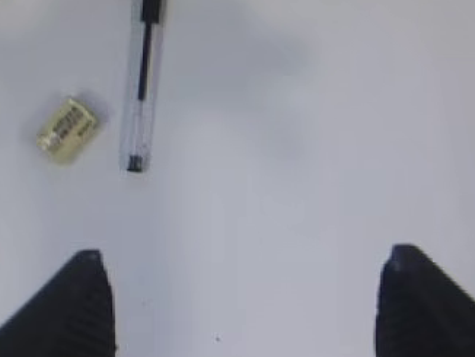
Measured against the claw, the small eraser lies left.
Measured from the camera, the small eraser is 385mm away.
